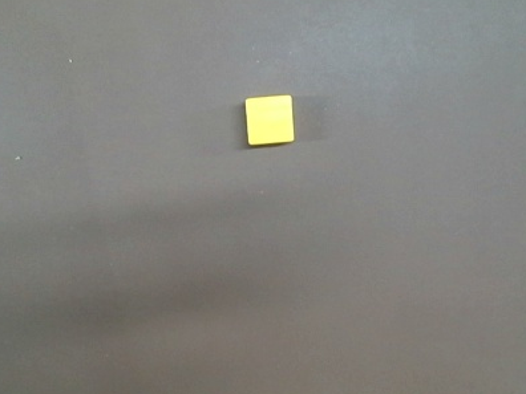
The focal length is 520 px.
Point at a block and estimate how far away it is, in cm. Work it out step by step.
Location: (267, 113)
Edges: (268, 97), (271, 144)
Size in the image = sqrt((271 - 268)**2 + (144 - 97)**2) = 47 px
Physical size ~ 5.0 cm
Depth = focal length * physical size / size in the image = 520 * 5.0 / 47 = 55.3 cm
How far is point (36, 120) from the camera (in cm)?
61.1
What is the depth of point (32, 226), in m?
0.644
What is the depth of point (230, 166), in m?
0.618
